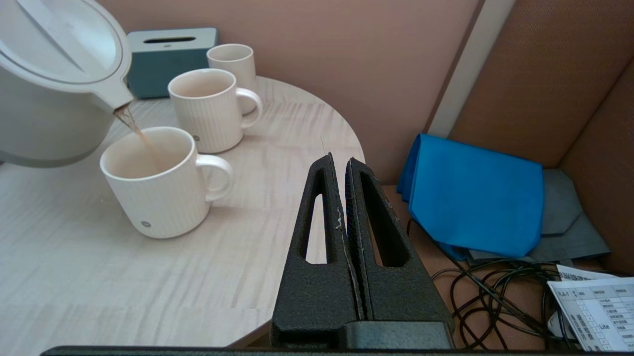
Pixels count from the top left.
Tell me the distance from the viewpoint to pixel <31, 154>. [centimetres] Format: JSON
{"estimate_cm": 33.9}
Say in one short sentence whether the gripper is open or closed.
The gripper is closed, or very nearly so.
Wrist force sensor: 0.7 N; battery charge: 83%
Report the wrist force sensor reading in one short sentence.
The wrist force sensor reads 0.7 N.
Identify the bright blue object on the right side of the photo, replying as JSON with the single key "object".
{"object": "folded blue cloth or pouch"}
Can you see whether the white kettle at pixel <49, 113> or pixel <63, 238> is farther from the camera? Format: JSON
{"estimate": "pixel <63, 238>"}
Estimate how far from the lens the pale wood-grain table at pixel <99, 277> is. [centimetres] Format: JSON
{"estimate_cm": 33.1}
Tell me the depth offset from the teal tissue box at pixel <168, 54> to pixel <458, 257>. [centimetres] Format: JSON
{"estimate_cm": 12.1}
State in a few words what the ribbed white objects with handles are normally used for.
Drinking hot beverages
